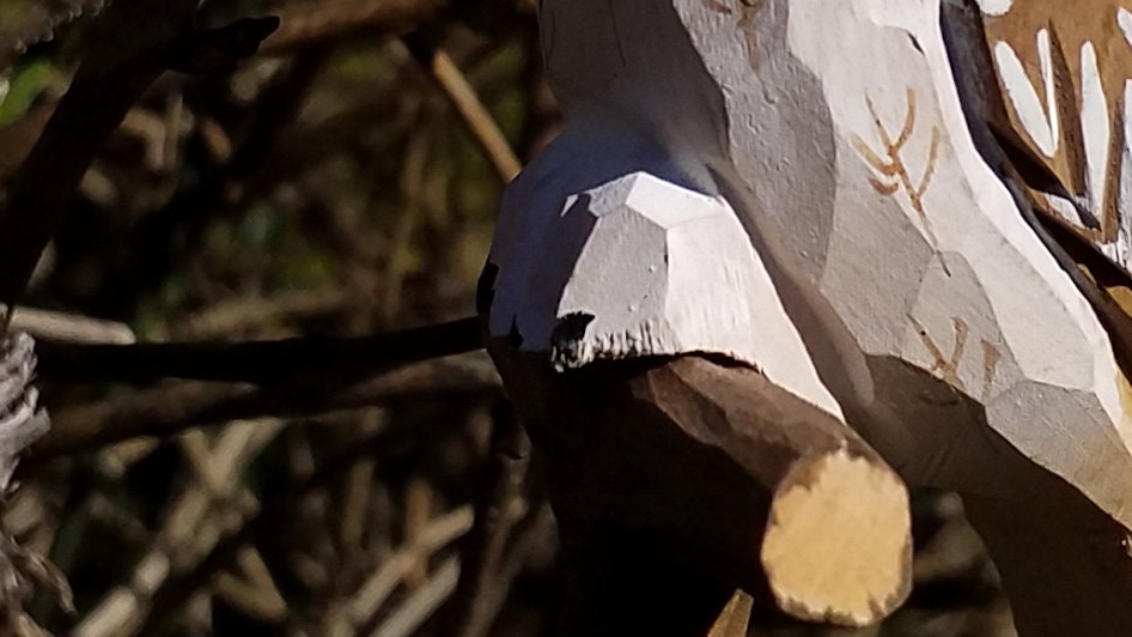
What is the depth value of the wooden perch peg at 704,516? The camera is 228 mm from the wooden perch peg at 704,516.
